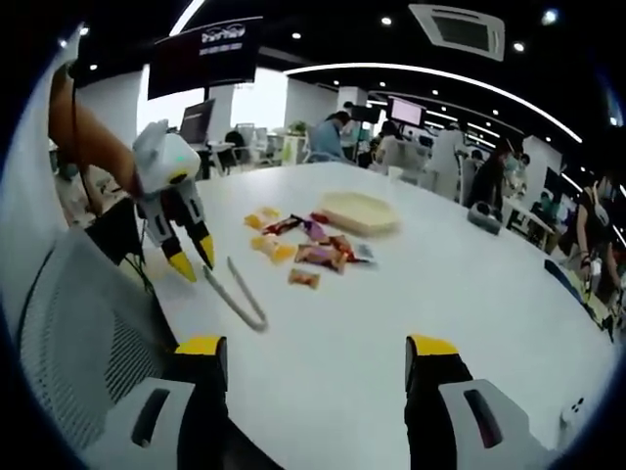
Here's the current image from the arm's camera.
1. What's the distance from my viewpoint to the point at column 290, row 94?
444.3 centimeters or so.
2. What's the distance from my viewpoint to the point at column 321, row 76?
449.6 centimeters or so.
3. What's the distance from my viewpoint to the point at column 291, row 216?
46.0 centimeters or so.
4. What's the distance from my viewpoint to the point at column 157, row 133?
14.7 centimeters or so.
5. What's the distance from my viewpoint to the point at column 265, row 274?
31.0 centimeters or so.
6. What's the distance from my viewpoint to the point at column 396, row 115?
226.7 centimeters or so.
